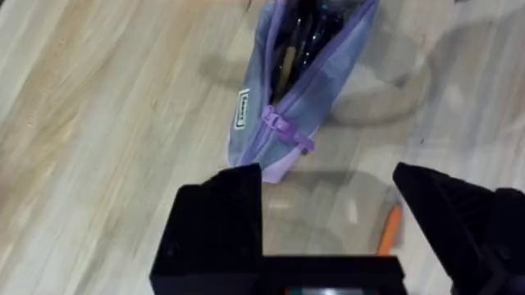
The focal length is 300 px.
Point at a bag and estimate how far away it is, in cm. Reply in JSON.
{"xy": [299, 91], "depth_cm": 25.1}
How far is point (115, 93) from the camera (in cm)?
36.6
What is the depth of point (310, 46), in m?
0.32
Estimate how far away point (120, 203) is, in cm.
34.3
